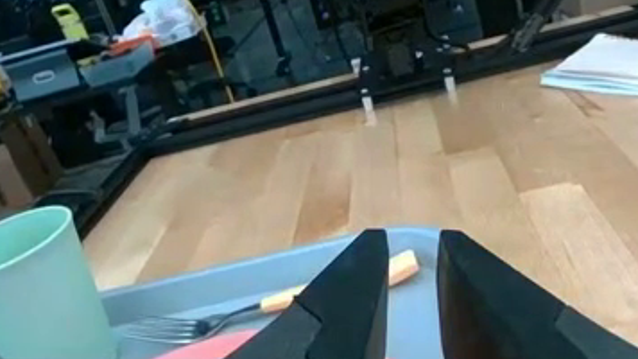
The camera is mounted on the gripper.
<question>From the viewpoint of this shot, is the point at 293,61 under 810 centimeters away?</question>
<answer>yes</answer>
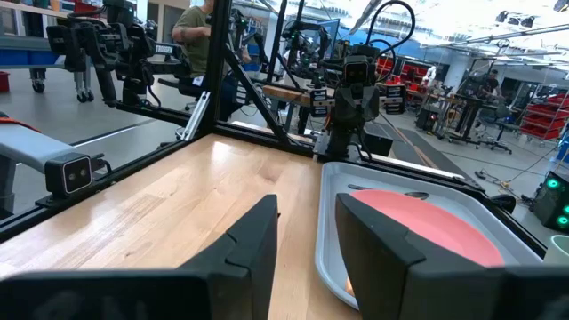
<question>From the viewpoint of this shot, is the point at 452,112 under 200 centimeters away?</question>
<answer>no</answer>
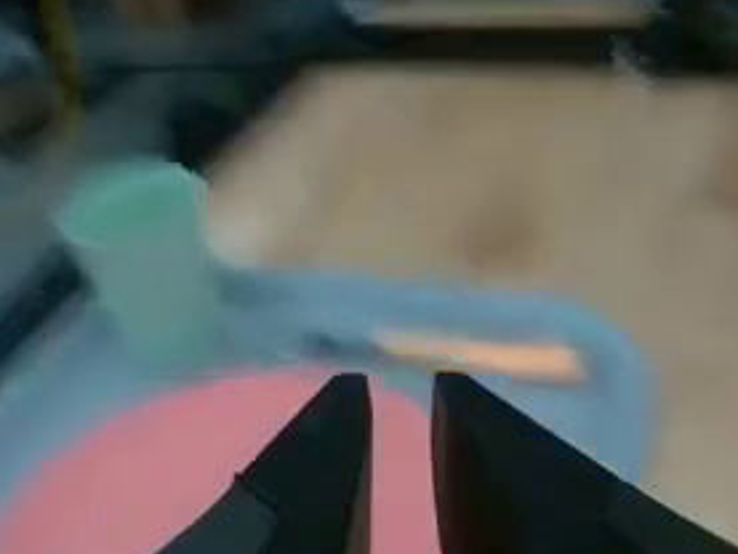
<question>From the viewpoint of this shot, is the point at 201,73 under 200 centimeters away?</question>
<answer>no</answer>
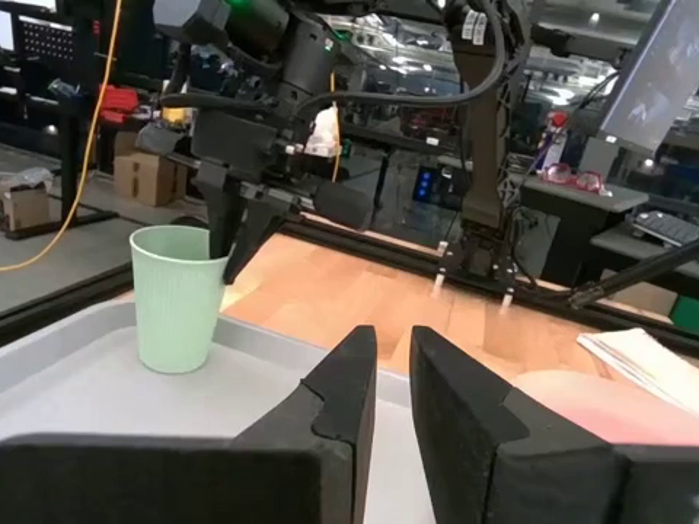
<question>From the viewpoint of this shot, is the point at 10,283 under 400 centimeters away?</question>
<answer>yes</answer>
